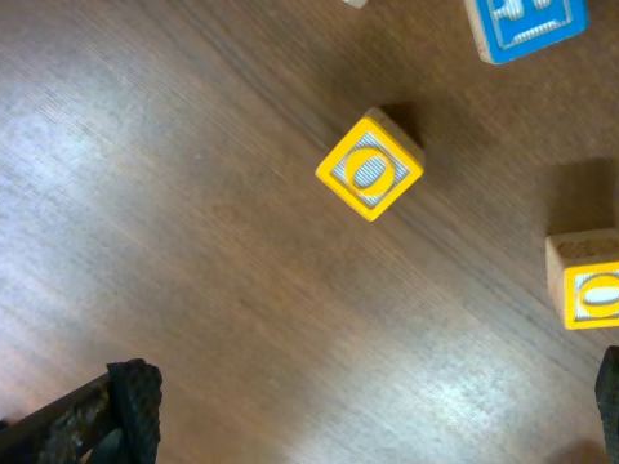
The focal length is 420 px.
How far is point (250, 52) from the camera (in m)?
0.177
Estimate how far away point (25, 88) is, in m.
0.198
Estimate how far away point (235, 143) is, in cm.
19.5
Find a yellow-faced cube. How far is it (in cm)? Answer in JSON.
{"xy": [369, 169], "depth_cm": 15.9}
